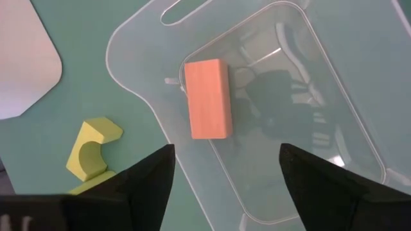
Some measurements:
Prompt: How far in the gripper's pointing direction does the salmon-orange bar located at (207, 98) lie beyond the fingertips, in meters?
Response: Roughly 0.057 m ahead of the tips.

